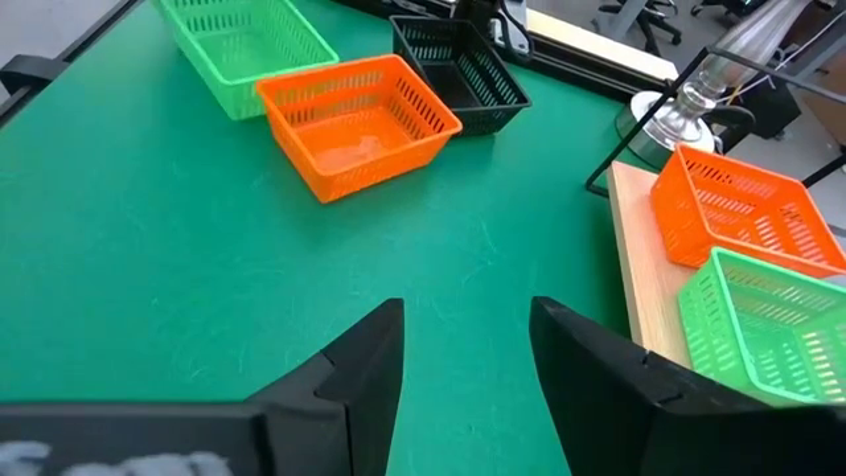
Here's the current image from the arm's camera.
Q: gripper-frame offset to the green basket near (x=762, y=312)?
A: right: 0.283 m, down: 0.131 m, forward: 0.227 m
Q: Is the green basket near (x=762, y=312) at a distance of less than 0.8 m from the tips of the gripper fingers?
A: yes
